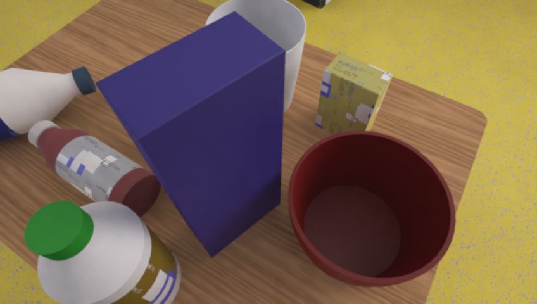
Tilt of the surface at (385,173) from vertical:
13 deg
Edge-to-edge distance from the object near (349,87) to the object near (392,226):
1.2 inches
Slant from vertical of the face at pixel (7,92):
60 deg
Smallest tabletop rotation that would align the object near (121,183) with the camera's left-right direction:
32 deg
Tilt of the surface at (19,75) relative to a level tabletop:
27 deg
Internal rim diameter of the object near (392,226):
4.7 inches
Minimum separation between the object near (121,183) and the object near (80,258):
0.7 inches
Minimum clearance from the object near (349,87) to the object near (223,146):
3.7 inches
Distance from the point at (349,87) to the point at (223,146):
6.5 inches
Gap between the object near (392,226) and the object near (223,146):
0.4 inches
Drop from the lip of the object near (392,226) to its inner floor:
2.9 inches
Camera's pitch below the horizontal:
58 deg
